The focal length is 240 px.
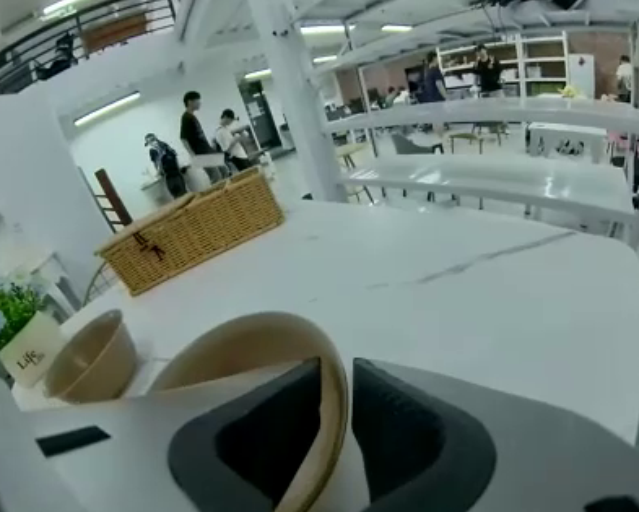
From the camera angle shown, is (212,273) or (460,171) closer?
(212,273)

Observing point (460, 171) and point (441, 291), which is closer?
point (441, 291)

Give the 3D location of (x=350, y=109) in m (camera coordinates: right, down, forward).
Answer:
(0.759, -3.808, 5.719)

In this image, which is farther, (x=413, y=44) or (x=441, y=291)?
(x=413, y=44)

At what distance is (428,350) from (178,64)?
5.186 metres

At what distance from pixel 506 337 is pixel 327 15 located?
7.095ft

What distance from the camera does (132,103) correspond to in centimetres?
324.9

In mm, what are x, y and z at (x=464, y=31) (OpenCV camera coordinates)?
(739, -1177, 859)

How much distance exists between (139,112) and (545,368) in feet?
17.266

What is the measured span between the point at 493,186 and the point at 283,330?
1337 mm

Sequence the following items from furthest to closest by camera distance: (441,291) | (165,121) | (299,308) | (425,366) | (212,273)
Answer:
(165,121)
(212,273)
(299,308)
(441,291)
(425,366)

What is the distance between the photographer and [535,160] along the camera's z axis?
3.875 ft

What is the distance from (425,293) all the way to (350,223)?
0.522 feet

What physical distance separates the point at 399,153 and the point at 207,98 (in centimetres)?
403.8

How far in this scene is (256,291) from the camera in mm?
257

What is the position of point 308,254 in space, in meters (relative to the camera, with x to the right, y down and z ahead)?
(-0.013, -0.002, 0.283)

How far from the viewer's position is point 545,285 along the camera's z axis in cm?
13.0

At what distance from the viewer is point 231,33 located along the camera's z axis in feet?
9.694

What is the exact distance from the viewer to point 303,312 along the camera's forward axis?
20.5 centimetres

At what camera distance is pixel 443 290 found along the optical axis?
168 millimetres

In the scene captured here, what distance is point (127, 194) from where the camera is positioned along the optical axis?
3677 mm

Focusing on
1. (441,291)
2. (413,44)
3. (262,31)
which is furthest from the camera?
(262,31)

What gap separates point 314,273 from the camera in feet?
0.809
